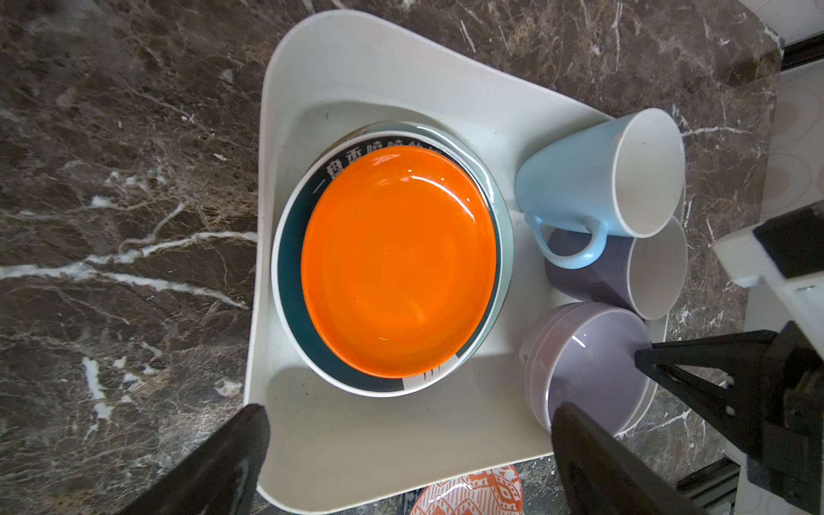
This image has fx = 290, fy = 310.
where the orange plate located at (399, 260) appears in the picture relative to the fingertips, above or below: Above.
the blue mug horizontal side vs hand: Right.
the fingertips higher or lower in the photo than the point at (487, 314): Lower.
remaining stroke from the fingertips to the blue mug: 132 millimetres.
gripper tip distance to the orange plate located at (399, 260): 126 millimetres.
